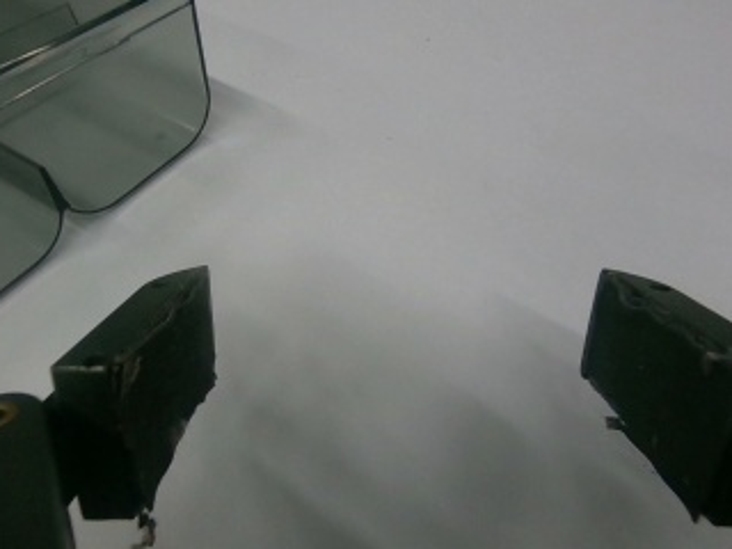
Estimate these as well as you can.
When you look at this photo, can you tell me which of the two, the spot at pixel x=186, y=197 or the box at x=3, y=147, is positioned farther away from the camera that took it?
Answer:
the spot at pixel x=186, y=197
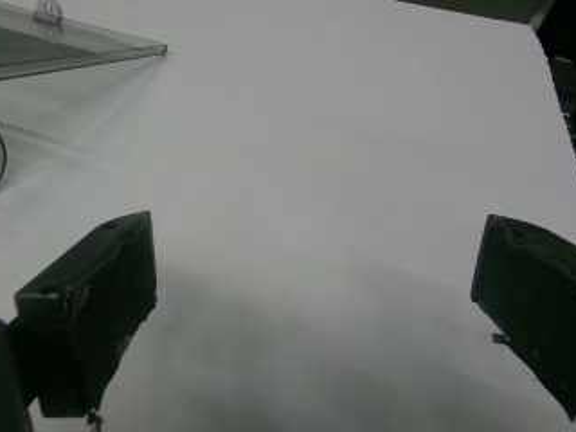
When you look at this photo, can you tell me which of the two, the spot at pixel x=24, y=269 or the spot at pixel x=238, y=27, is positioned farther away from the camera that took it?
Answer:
the spot at pixel x=238, y=27
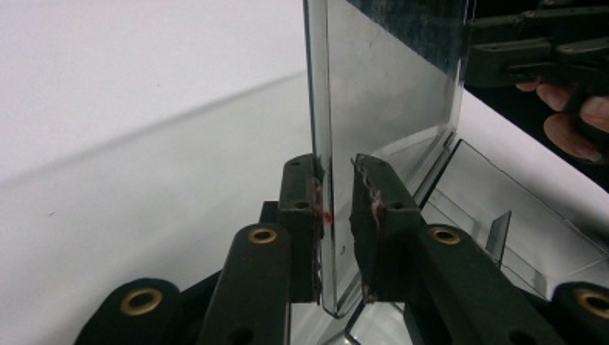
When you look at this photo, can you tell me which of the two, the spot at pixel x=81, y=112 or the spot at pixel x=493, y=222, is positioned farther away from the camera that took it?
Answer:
the spot at pixel x=493, y=222
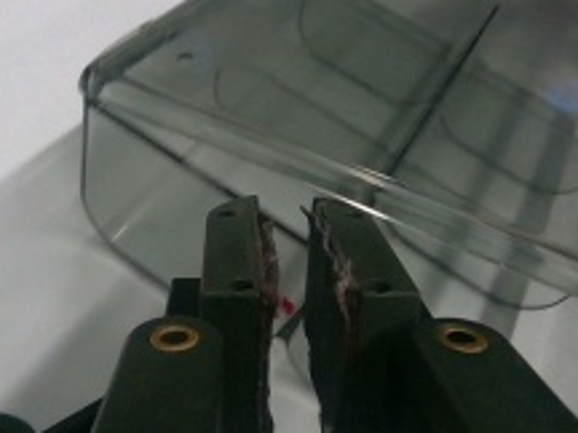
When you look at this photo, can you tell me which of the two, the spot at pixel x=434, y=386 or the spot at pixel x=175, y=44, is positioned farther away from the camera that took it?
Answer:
the spot at pixel x=175, y=44
